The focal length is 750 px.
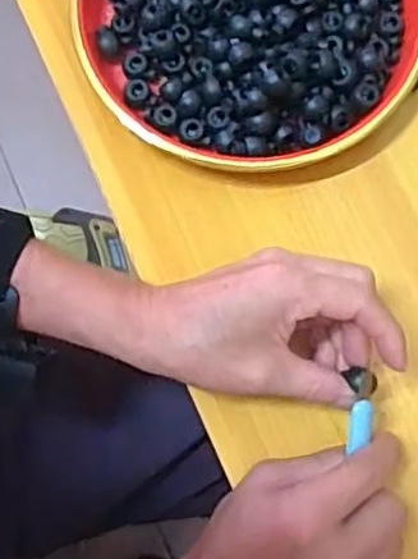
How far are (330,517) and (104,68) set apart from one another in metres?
0.297

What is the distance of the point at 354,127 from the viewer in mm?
446

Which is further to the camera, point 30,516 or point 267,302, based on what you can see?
point 30,516

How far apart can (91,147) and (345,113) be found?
0.159 metres

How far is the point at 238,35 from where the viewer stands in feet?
1.486

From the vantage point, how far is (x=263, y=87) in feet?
1.450

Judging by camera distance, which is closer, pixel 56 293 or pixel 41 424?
pixel 56 293

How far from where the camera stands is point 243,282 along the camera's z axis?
381 mm

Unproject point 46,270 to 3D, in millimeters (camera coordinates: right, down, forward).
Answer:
(-84, -5, 387)

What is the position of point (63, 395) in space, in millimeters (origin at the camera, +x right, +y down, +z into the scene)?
(-99, 79, 508)

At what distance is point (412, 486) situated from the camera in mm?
433

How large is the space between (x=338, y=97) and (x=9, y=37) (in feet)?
2.294

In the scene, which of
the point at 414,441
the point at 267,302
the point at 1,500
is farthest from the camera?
the point at 1,500

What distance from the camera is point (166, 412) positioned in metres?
0.533

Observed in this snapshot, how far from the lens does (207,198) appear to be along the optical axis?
1.538ft

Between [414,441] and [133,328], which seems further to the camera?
[414,441]

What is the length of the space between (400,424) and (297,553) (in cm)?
11.1

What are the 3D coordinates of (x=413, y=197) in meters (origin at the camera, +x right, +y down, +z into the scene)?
(0.126, -0.050, 0.464)

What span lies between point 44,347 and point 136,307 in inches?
3.20

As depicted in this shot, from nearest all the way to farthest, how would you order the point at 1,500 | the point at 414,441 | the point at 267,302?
the point at 267,302 → the point at 414,441 → the point at 1,500

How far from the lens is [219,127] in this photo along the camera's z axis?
45.4 cm

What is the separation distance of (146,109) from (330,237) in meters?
0.139

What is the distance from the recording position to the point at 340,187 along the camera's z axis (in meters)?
0.467
